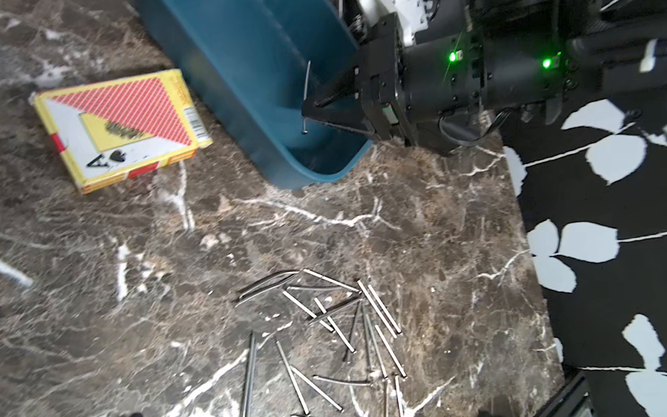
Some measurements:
The photo places the nails at (x=343, y=337) at a depth of thirty-five centimetres.
Between point (x=528, y=310) and point (x=148, y=24), the more distant from the lens is point (x=528, y=310).
Point (x=42, y=337) lies at roughly twenty-one centimetres from the camera.
